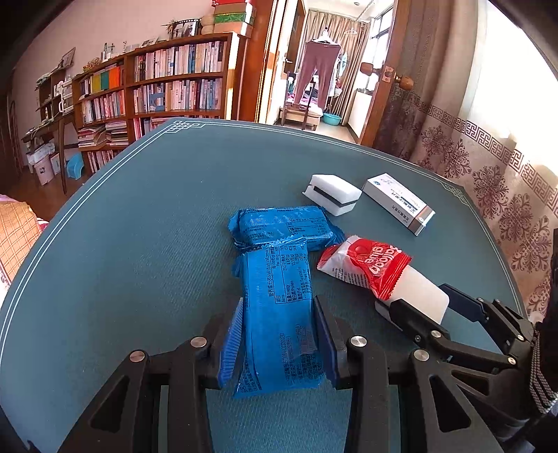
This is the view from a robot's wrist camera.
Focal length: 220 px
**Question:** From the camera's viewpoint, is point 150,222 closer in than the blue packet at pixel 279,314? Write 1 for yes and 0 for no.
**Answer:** 0

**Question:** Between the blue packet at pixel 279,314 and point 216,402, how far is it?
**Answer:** 2.9 in

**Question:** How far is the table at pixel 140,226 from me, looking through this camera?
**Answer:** 7.3 in

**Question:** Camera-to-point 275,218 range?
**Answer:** 7.3 in

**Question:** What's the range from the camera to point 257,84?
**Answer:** 42.2 in

